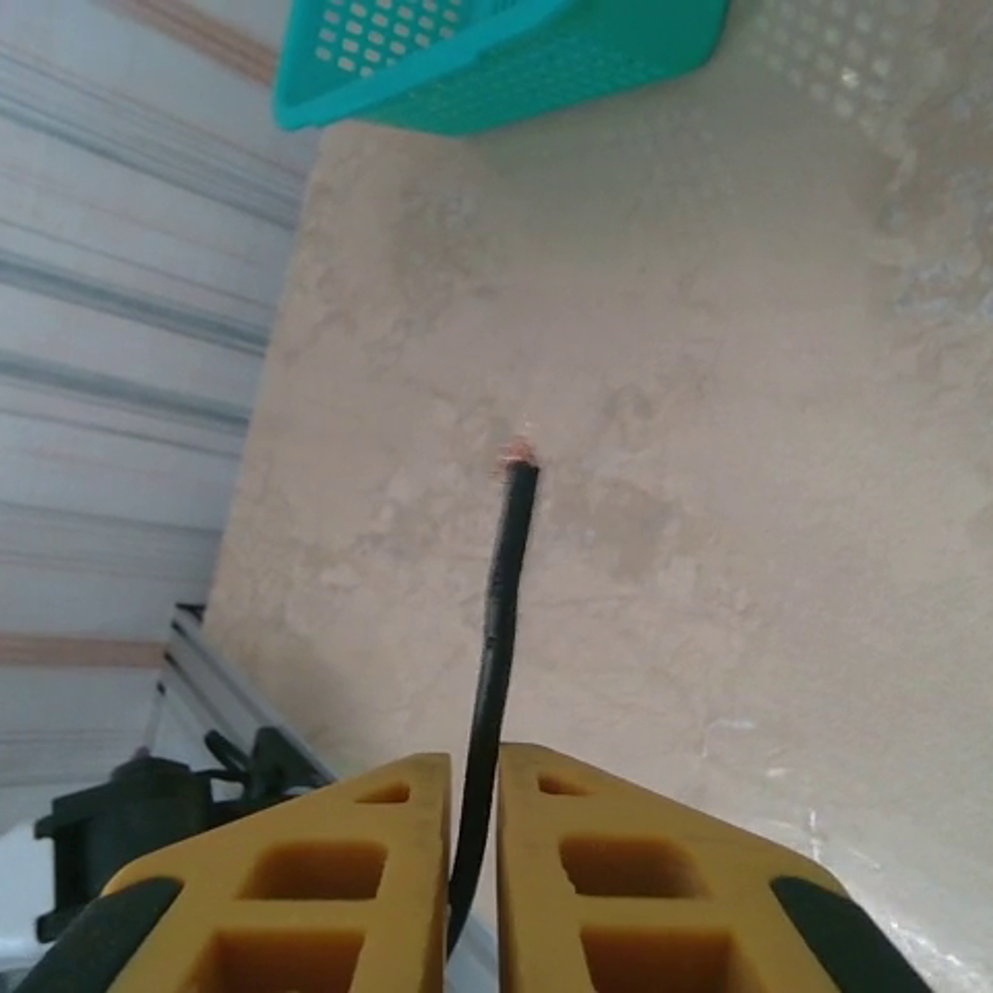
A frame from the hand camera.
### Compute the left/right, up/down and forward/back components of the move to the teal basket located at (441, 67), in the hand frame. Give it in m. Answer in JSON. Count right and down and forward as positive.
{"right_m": -0.016, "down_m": -0.078, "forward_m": 0.303}

